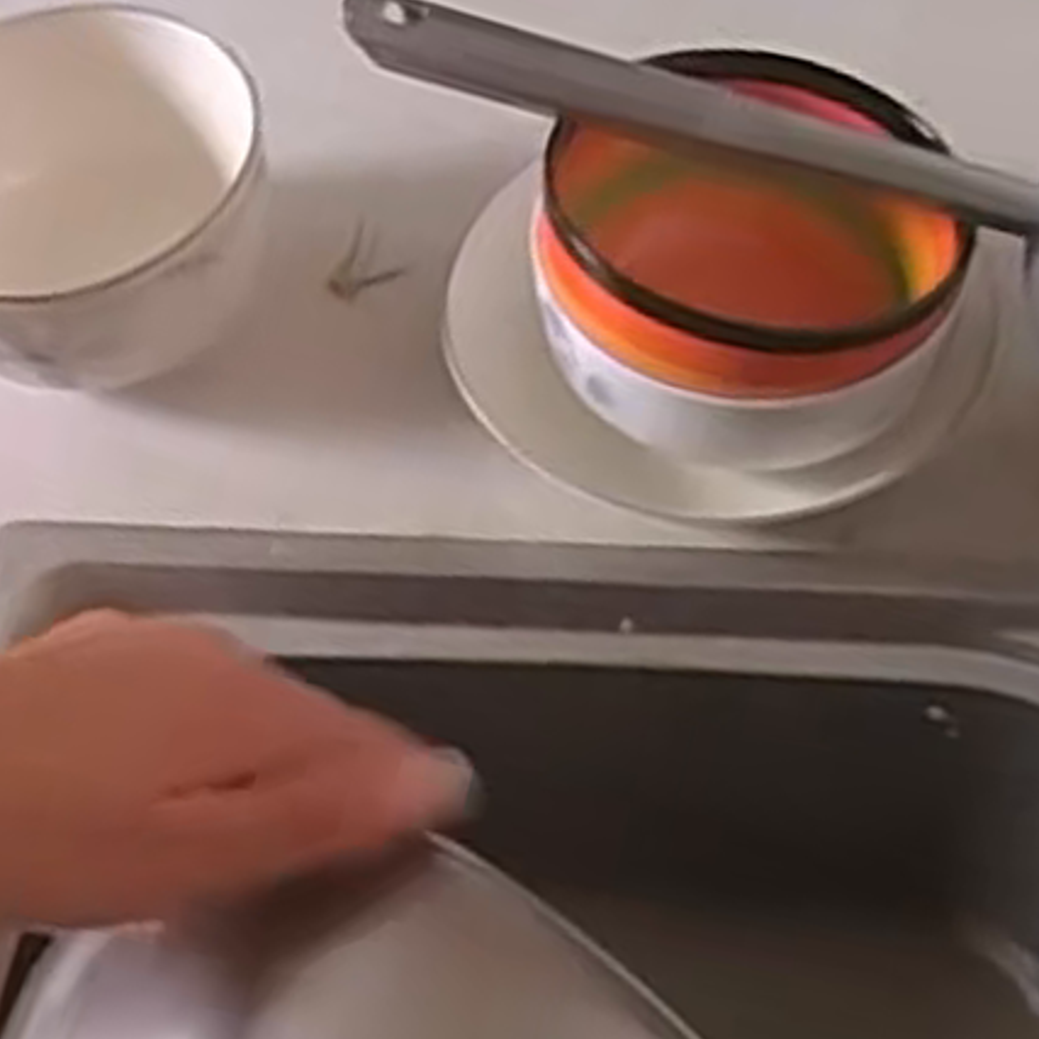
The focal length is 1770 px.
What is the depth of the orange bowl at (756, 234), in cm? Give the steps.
Opposite edges: (538, 245), (975, 245)
Actual size ≈ 12.9 cm
Apparent size = 975 − 538 = 437 px
Depth = focal length × actual size ÷ apparent size = 1770 × 12.9 ÷ 437 = 52.2 cm
